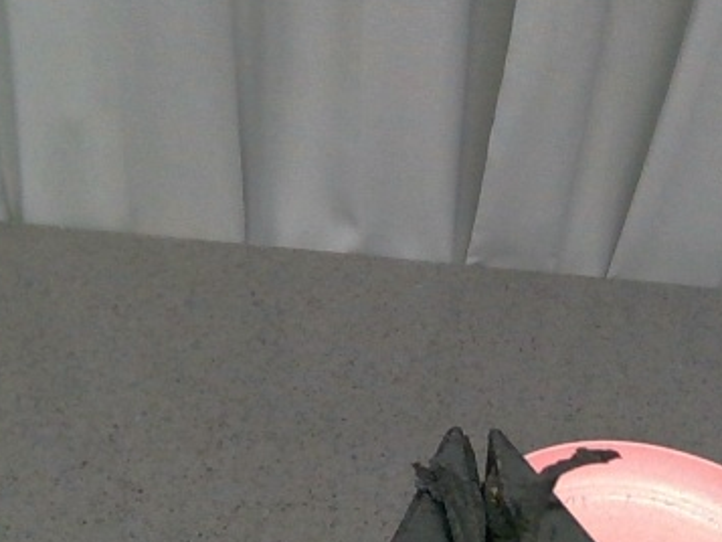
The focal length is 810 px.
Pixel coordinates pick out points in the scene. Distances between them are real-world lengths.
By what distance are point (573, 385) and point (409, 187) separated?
221mm

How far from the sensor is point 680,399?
56.7 cm

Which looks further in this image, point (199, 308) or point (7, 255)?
point (7, 255)

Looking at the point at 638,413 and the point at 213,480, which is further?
the point at 638,413

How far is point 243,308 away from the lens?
0.643m

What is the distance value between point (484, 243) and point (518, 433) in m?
0.217

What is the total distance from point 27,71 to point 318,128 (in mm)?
244

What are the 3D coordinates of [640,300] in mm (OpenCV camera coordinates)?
(238, 25, 679)

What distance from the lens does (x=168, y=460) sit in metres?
0.496

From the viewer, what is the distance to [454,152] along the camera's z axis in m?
0.667

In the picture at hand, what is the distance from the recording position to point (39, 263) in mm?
687

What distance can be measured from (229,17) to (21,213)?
286 mm

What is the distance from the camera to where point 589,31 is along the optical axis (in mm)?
604

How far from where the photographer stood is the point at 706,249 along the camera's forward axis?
26.88 inches

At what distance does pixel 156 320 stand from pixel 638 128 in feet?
1.343

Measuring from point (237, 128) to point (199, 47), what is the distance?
72 millimetres

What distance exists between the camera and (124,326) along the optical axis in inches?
24.25

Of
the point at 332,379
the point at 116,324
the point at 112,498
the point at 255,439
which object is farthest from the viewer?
the point at 116,324

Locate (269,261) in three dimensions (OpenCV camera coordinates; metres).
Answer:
(-0.078, -0.007, 0.706)

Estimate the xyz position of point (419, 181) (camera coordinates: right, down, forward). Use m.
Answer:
(0.050, -0.075, 0.683)

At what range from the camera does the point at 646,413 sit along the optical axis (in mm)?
552

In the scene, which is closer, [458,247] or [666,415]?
[666,415]

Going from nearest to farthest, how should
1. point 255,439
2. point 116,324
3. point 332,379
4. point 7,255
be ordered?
point 255,439
point 332,379
point 116,324
point 7,255
